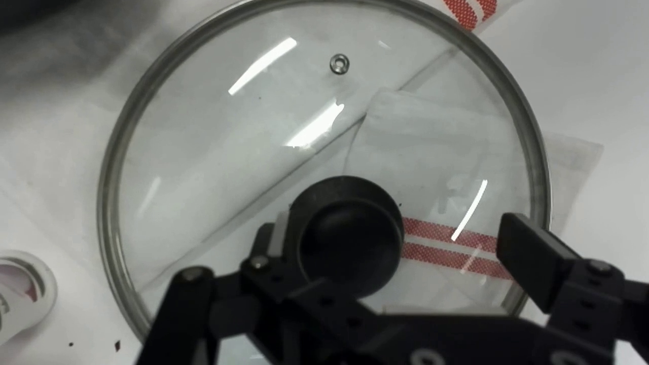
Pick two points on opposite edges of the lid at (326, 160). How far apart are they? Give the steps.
Physical size ~ 24.3 cm
Endpoints: (102, 175), (542, 146)
Size in the image = sqrt((542 - 102)**2 + (175 - 146)**2) = 441 px
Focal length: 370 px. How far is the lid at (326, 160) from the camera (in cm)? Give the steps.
Depth = focal length * physical size / size in the image = 370 * 24.3 / 441 = 20.4 cm
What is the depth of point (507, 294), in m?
0.236
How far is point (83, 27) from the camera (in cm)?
18.9
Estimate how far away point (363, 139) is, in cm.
21.2
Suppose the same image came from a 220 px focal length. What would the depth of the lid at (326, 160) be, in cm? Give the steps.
Depth = focal length * physical size / size in the image = 220 * 24.3 / 441 = 12.1 cm
